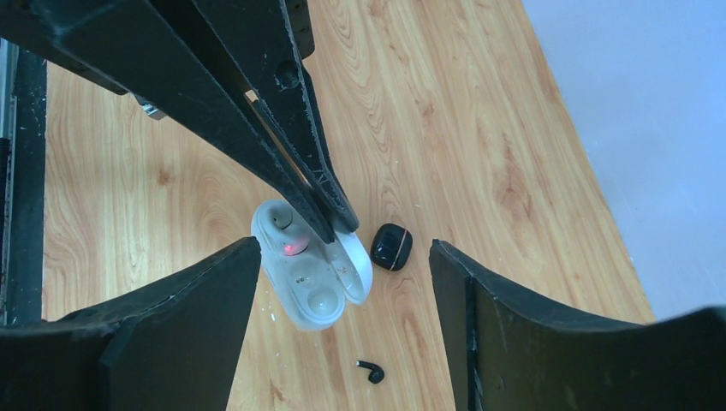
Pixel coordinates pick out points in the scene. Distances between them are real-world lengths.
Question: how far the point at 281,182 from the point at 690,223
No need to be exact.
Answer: 21 inches

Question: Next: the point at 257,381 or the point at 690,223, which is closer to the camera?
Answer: the point at 257,381

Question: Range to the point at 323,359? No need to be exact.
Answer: 15 inches

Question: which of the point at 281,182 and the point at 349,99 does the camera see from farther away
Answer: the point at 349,99

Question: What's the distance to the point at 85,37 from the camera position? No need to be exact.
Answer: 3 inches

